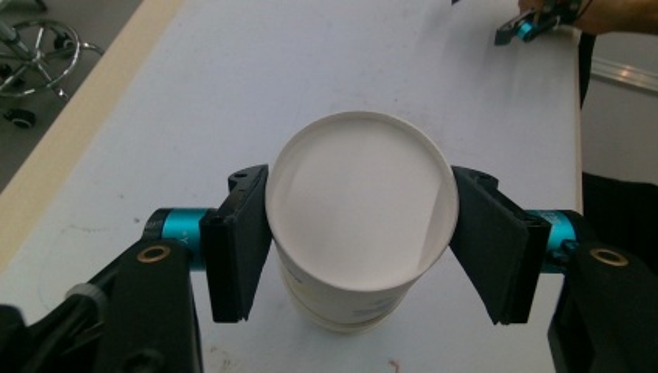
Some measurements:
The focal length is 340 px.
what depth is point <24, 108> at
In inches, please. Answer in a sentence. It's roughly 44 inches from the lens.
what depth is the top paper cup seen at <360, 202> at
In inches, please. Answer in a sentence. It's roughly 3 inches from the lens.
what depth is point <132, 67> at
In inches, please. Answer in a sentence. It's roughly 16 inches from the lens.
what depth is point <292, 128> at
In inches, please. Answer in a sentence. It's roughly 14 inches from the lens.
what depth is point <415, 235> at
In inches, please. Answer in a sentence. It's roughly 3 inches from the lens.
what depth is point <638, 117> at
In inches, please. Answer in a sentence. It's roughly 46 inches from the lens.
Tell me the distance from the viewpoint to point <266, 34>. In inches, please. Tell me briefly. Roughly 17 inches from the viewpoint.
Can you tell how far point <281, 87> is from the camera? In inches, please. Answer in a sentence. It's about 15 inches away.
